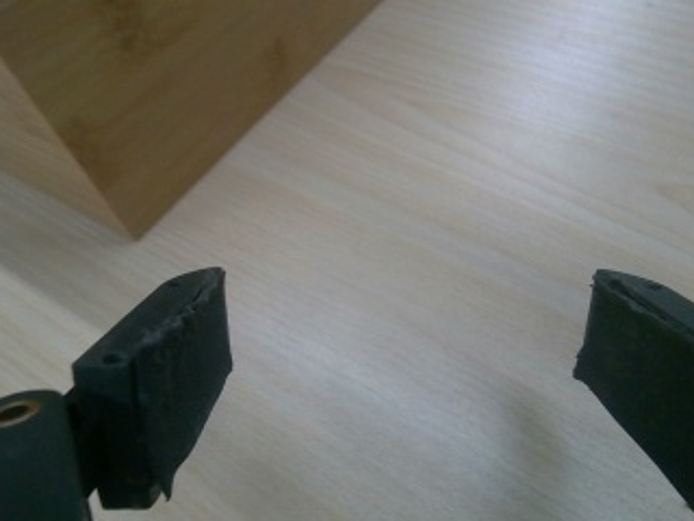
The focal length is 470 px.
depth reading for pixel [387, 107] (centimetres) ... 19
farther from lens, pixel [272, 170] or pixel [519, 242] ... pixel [272, 170]
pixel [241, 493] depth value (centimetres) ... 11
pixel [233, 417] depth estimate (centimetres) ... 12
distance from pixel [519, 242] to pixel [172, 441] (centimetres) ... 12
